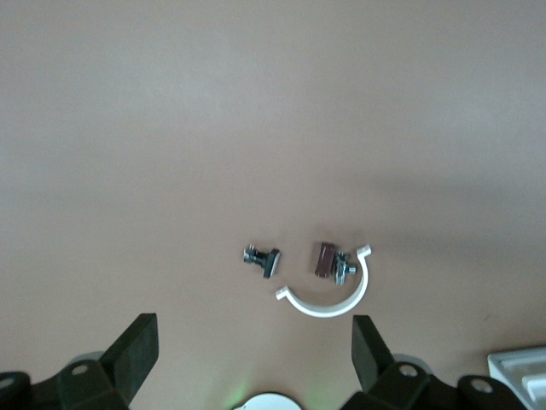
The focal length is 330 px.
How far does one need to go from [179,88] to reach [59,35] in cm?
23.1

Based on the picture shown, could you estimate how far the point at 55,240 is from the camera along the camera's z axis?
2.202 ft

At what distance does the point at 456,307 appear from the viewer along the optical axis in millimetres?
631

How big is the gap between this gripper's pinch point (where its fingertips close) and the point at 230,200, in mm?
468

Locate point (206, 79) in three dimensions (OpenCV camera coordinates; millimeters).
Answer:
(-121, -224, 573)

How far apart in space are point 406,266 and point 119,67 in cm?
63.5

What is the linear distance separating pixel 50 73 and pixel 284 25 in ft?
1.407

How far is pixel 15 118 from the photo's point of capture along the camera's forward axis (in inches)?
24.35

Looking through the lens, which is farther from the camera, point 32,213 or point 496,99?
point 32,213

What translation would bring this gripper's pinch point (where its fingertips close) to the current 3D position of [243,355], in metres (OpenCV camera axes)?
(-0.058, 0.248, 0.532)

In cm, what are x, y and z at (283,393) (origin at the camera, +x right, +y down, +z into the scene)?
(1.7, 39.8, 70.9)

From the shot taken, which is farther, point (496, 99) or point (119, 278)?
point (119, 278)

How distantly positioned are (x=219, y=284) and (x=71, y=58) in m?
0.496

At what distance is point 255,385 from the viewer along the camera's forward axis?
27.99 inches

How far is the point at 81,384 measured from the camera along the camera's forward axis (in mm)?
97

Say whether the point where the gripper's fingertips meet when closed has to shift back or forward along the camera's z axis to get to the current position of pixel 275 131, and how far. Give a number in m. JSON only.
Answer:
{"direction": "forward", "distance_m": 0.419}

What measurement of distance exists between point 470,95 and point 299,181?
316mm

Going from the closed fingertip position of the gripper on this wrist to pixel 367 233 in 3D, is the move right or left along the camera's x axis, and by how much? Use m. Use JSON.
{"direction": "right", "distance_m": 0.180}

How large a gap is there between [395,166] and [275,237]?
0.252 metres

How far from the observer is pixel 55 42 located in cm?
58.0

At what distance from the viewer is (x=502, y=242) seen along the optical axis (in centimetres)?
59.5

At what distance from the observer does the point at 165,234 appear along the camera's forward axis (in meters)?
0.647

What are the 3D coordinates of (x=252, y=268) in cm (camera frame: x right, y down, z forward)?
(-4.6, 11.7, 64.8)

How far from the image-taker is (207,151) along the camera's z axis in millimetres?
602
